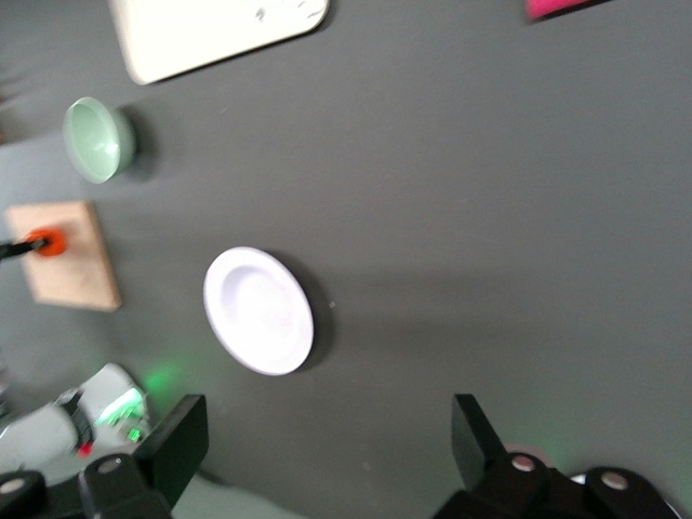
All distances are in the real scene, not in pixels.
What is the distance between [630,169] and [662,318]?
16.1 cm

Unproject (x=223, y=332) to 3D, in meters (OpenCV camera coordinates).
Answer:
(-0.222, 0.126, 0.736)

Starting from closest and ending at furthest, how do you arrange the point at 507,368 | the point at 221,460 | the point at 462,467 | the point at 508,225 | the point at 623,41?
the point at 462,467 → the point at 623,41 → the point at 508,225 → the point at 507,368 → the point at 221,460

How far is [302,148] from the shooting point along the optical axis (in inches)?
22.88

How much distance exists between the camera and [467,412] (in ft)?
0.426

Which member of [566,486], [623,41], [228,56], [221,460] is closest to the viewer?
[566,486]

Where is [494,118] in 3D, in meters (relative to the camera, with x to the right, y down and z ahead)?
(0.158, -0.155, 0.454)

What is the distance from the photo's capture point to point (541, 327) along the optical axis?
498mm

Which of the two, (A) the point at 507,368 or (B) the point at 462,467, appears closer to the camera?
(B) the point at 462,467

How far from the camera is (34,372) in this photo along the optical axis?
1291 millimetres

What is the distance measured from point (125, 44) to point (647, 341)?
0.838 metres

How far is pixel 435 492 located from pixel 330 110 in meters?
0.594

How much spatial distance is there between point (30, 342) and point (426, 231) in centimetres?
129.1

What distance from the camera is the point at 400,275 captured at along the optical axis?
56.8 centimetres

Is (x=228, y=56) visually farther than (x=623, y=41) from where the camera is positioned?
Yes

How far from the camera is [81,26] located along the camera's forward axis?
718mm

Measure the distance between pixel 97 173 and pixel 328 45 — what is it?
0.494 m

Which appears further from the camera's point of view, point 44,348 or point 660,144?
point 44,348

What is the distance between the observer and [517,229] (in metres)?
0.478

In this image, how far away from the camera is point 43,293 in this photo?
42.18 inches

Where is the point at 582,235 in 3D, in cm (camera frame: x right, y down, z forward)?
(25.1, -2.8, 44.8)

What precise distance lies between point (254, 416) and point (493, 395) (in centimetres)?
47.9

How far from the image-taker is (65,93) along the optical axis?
2.608ft
